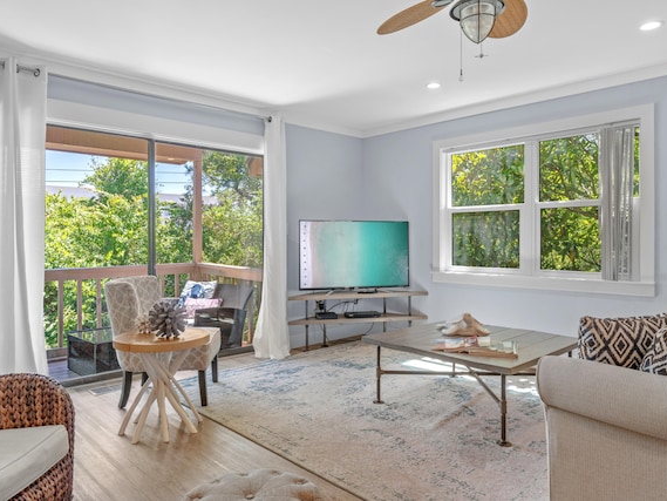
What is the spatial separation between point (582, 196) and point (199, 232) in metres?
3.50

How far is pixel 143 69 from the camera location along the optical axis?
371cm

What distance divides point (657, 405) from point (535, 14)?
7.50 ft

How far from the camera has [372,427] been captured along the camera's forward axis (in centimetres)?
293

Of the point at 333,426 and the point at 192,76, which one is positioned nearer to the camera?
the point at 333,426

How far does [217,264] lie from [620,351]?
3.71 m

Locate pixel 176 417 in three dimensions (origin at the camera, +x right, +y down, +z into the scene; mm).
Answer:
(-1040, 1104, 3192)

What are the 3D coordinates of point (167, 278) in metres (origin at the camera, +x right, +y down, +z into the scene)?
(-1.52, 0.26, 4.40)

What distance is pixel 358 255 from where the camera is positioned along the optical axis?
5.14 m

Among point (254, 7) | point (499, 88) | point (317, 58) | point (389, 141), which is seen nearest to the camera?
point (254, 7)

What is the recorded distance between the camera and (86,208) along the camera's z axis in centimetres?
394

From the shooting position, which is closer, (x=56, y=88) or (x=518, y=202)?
(x=56, y=88)

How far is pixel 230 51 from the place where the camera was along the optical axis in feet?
11.0

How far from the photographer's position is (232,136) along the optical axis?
4665 millimetres

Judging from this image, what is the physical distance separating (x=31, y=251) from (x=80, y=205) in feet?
2.01

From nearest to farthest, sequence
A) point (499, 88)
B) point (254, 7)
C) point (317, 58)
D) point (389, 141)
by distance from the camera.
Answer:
1. point (254, 7)
2. point (317, 58)
3. point (499, 88)
4. point (389, 141)

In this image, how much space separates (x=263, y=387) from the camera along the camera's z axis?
377 cm

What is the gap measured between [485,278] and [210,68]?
10.3 feet

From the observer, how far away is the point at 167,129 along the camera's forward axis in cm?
421

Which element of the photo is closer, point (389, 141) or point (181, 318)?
point (181, 318)

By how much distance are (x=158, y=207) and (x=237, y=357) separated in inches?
64.2

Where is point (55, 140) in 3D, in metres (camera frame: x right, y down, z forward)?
(-2.15, -0.86, 3.76)

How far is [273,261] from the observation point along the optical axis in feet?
15.8
